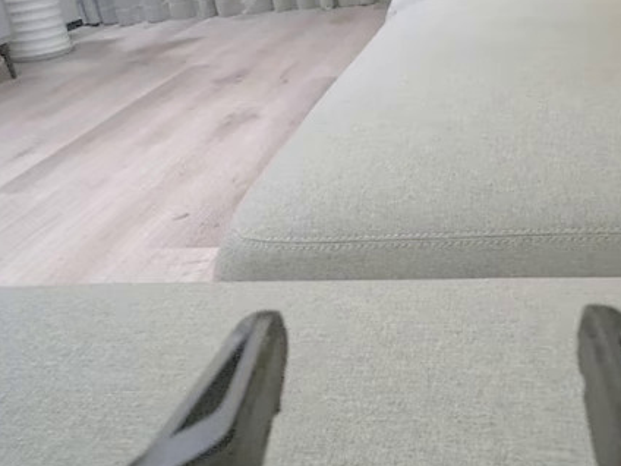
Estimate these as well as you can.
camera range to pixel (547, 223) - 578 millimeters.
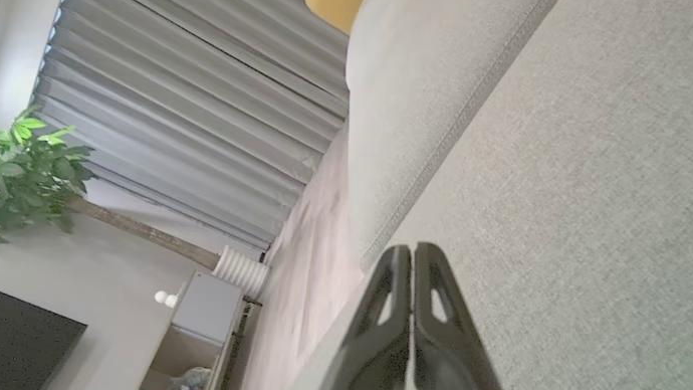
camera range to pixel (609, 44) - 270 millimeters.
